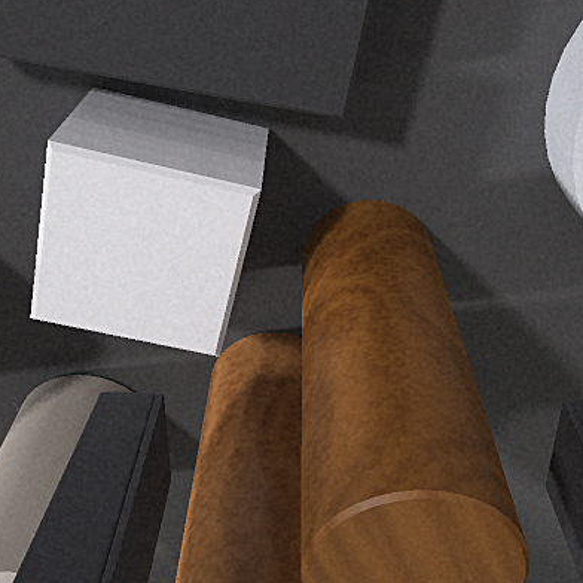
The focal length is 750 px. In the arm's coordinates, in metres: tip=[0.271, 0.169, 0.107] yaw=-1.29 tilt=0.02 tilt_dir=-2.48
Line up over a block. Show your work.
Block: at (146, 220)
Spot straight below the gripper: (345, 279)
Offset right in the image ≈ -0.038 m
Offset up in the image ≈ 0.032 m
Image right, in the arm's axes = (cos(yaw), sin(yaw)) = (cos(-1.29), sin(-1.29)) = (0.277, -0.961)
Image up, in the arm's axes = (-sin(yaw), cos(yaw)) = (0.961, 0.277)
Move = offset right * image right + offset up * image up = -0.038 * (0.277, -0.961) + 0.032 * (0.961, 0.277) = (0.020, 0.045) m
Goal = tip + move = (0.271, 0.169) + (0.020, 0.045) = (0.291, 0.214) m
Length of the move = sqrt(0.020^2 + 0.045^2) = 0.049 m
Lined up already (within 0.02 m)? 0.049 >= 0.02, so no
